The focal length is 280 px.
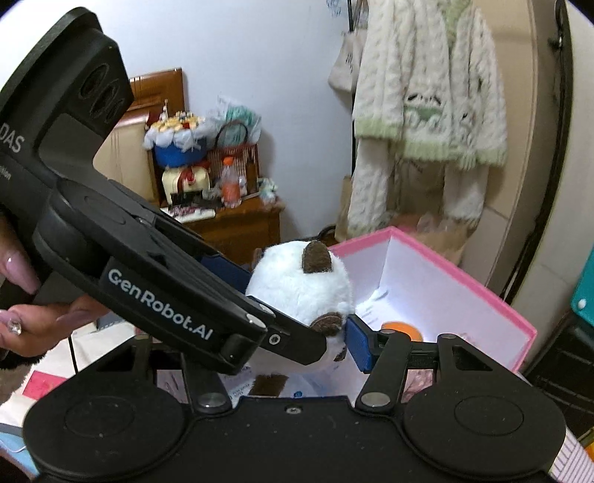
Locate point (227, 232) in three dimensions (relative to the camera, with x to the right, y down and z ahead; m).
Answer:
(-0.223, -0.086, 0.928)

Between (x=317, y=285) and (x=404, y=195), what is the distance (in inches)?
50.76

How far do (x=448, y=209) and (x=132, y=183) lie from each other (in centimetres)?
121.7

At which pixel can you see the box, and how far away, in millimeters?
(426, 256), 262 millimeters

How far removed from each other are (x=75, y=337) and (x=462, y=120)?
1.245 meters

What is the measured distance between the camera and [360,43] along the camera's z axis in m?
0.797

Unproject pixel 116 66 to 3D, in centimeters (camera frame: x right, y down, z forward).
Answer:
(-7.6, -8.2, 7.9)

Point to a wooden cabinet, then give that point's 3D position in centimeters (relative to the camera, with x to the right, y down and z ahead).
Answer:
[237,222], at (-18.7, -11.8, 92.0)

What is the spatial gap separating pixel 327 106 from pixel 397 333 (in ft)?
4.156

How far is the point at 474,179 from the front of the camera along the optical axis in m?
0.817

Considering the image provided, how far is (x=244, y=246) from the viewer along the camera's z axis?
38.50 inches

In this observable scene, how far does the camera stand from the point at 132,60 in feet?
2.463

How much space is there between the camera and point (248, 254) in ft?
3.278

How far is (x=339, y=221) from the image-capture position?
1.363 metres

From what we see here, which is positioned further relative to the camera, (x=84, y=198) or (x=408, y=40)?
(x=408, y=40)

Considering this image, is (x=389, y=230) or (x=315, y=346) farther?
(x=389, y=230)

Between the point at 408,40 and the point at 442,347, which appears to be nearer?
the point at 442,347

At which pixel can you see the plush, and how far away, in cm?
(300, 282), 13.3 cm

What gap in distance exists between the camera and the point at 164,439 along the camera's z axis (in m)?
0.043

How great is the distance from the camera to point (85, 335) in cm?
54.9
